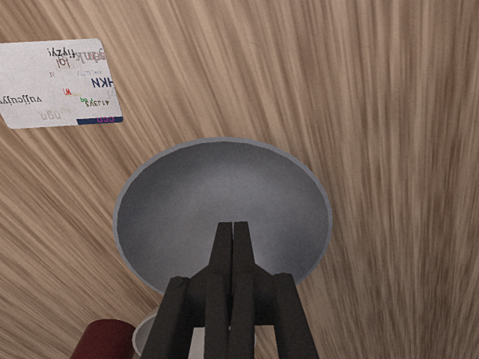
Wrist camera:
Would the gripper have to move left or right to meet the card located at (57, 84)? left
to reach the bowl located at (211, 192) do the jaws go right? no
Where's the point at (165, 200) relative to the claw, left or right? left
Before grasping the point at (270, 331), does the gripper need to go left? no
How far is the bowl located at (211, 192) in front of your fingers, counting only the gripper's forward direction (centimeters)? 7.1
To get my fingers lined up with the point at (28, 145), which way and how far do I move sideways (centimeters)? left by 16.2
